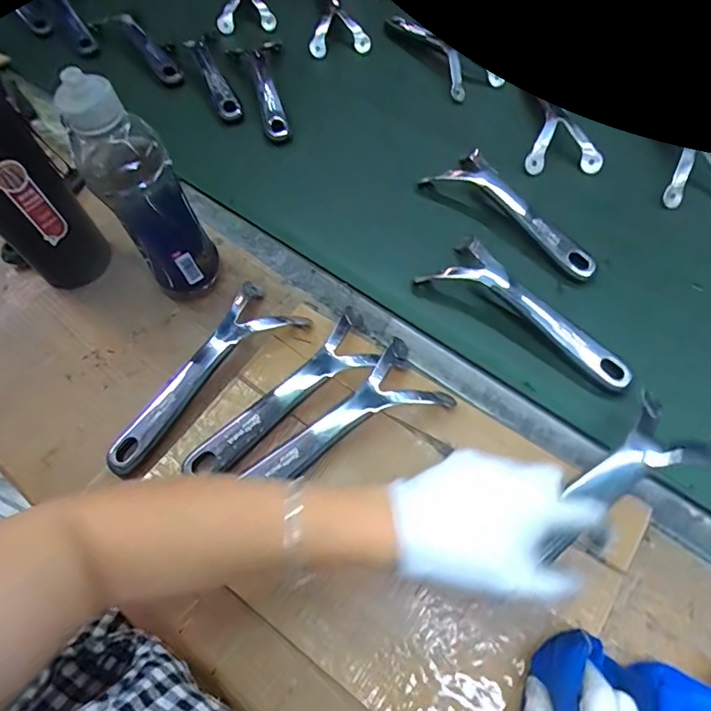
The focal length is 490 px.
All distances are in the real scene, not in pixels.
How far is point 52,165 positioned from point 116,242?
5.13 inches

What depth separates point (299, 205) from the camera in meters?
0.631

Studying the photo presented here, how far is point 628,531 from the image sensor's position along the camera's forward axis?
38.7cm

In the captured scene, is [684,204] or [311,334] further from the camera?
[684,204]

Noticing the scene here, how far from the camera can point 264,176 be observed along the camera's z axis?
2.089 feet

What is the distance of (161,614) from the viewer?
373 millimetres

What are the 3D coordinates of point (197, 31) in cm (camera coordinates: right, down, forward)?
(-24.9, -51.1, 77.1)

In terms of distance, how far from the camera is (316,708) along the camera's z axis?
0.349m

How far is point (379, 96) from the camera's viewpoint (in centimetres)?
68.7

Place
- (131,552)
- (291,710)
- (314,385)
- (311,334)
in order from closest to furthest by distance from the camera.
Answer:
(131,552) → (291,710) → (314,385) → (311,334)

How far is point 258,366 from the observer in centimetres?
47.8

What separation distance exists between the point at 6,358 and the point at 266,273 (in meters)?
0.289

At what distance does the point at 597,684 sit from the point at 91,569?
308mm

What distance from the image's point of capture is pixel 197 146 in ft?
1.976

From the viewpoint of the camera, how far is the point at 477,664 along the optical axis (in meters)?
0.352

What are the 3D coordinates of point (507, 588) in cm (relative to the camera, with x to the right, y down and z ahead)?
(9.4, 14.5, 30.4)

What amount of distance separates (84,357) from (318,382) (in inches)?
10.08

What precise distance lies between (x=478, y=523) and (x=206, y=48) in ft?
2.595

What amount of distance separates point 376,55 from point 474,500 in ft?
2.226

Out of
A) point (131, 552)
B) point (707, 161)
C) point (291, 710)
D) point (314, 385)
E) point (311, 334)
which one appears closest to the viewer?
point (131, 552)

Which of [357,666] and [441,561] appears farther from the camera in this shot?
[357,666]

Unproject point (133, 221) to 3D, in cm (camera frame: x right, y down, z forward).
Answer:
(-20.2, -12.1, 44.3)

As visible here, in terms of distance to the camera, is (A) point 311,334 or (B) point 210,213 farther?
(B) point 210,213
